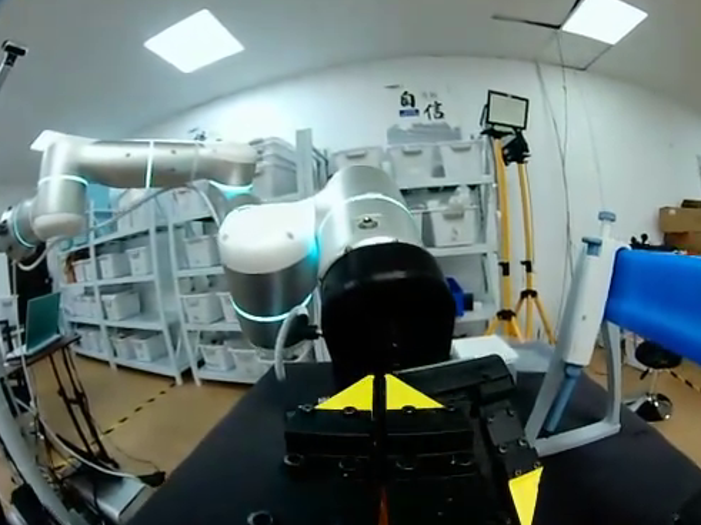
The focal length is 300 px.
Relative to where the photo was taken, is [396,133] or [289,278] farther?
[396,133]

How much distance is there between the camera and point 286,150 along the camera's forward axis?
6.655 ft

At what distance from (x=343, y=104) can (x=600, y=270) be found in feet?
8.238

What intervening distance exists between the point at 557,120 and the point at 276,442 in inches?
115.29

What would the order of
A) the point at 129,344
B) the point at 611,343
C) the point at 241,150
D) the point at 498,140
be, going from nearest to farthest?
the point at 611,343, the point at 241,150, the point at 498,140, the point at 129,344

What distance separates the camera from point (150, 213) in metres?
2.080

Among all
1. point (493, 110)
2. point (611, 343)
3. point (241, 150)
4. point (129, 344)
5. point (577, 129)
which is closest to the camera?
point (611, 343)

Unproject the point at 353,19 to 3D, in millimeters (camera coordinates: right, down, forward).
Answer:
(-35, -1737, 1636)

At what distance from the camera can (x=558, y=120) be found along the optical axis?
1.976 meters

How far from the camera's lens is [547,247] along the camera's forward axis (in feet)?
6.829

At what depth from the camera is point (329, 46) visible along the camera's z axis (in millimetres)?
1969

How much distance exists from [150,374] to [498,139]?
11.490 feet

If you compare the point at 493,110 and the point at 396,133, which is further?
the point at 396,133

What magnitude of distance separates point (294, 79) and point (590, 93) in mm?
2849

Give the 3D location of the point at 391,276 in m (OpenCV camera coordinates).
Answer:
(0.016, 0.005, 0.117)

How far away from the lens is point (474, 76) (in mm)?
2085

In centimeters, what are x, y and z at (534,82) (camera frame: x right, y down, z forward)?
(160.6, -166.4, 198.1)

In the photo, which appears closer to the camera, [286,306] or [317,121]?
[286,306]

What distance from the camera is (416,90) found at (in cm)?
218.6

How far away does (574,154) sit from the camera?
6.500ft

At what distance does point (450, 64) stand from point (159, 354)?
12.577 ft

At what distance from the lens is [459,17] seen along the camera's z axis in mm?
1542

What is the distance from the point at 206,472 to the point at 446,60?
2.925 metres
